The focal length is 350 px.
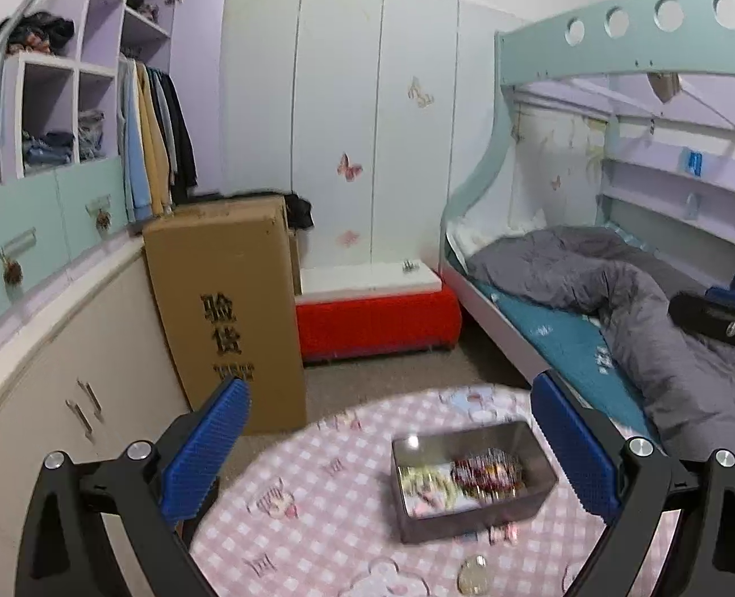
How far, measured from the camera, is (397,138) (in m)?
1.555

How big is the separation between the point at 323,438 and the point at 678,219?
1.950 metres

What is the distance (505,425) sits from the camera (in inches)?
12.93

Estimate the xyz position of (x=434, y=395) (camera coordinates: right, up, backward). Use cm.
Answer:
(9.0, -13.4, -46.2)

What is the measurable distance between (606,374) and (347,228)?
1.314 m

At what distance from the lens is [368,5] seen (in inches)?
48.46

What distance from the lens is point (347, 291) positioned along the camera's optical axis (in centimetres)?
152.9

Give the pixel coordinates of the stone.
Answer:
[474, 577]

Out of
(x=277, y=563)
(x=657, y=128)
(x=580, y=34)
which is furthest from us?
(x=657, y=128)

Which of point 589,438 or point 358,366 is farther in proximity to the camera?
point 358,366

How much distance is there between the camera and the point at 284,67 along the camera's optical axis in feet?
4.318

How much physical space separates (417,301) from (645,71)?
129.3 cm

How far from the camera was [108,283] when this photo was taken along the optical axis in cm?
71.7

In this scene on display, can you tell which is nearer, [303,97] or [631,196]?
[303,97]

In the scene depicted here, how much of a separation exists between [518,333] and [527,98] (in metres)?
1.287

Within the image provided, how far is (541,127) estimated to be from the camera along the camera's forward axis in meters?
1.619

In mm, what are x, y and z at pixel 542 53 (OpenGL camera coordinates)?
(727, 1032, -1074)

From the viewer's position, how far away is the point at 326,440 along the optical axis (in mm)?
394
